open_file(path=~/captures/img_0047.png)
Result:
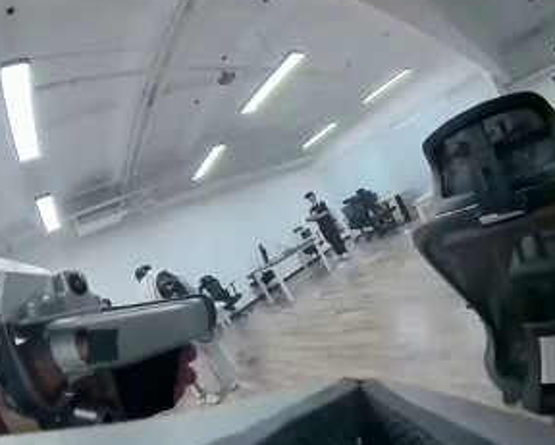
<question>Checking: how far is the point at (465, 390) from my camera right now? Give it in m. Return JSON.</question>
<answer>{"result_m": 1.19}</answer>
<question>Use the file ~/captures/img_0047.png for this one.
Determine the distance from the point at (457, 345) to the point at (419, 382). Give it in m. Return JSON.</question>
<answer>{"result_m": 0.38}</answer>
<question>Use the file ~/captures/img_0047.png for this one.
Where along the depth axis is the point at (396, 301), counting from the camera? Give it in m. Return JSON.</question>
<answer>{"result_m": 2.79}</answer>
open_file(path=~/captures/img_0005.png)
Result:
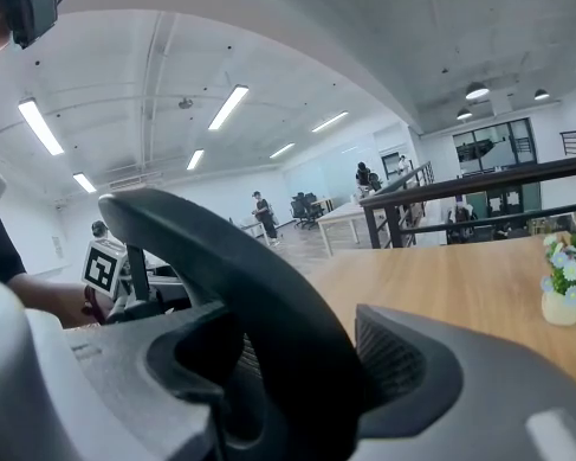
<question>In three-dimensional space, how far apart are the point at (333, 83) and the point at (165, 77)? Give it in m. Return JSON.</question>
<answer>{"result_m": 3.85}</answer>
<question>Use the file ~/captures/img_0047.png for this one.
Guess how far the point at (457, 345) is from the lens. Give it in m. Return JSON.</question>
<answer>{"result_m": 1.57}</answer>
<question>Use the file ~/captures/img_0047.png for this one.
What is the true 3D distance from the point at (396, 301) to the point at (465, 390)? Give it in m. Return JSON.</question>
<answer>{"result_m": 1.62}</answer>
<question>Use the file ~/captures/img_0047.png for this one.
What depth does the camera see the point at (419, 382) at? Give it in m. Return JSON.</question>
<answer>{"result_m": 1.48}</answer>
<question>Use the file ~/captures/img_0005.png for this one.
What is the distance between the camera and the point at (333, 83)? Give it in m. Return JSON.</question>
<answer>{"result_m": 3.64}</answer>
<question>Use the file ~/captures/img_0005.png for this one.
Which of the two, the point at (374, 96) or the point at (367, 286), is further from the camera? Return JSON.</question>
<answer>{"result": "point at (374, 96)"}</answer>
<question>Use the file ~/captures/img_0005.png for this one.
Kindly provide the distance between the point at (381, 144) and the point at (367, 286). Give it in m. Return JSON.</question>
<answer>{"result_m": 5.62}</answer>
